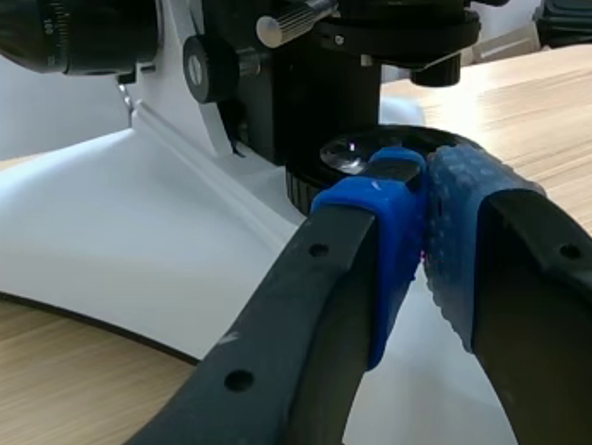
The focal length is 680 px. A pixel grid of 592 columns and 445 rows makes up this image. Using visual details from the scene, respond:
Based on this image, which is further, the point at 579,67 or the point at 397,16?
the point at 579,67

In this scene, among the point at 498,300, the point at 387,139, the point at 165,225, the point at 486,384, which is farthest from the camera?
the point at 165,225

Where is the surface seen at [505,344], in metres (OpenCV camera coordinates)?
(0.037, 0.021, 0.116)

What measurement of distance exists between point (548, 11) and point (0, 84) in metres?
1.48

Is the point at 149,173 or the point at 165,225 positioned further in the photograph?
the point at 149,173

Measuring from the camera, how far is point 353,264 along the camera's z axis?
0.11 meters

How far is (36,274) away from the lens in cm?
27.1

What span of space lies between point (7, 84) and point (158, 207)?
108.1cm

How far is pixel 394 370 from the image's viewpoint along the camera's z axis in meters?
0.17

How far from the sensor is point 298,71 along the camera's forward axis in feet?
0.72

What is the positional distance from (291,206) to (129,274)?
0.07 m

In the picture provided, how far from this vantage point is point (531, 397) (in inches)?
4.25

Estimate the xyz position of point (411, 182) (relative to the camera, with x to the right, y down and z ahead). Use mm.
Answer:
(23, -8, 134)

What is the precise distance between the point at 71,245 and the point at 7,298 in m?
0.06

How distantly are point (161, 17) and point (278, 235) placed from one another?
4.14 inches

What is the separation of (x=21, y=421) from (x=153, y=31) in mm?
145

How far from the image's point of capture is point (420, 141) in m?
0.22

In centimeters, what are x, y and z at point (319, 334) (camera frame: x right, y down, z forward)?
(0.3, 1.5, 9.1)

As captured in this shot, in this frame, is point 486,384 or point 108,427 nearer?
point 486,384

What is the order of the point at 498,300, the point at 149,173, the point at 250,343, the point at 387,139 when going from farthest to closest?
1. the point at 149,173
2. the point at 387,139
3. the point at 498,300
4. the point at 250,343

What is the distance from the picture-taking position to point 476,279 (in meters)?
0.12

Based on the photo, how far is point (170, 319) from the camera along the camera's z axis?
23.8 centimetres

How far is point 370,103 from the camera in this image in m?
0.24
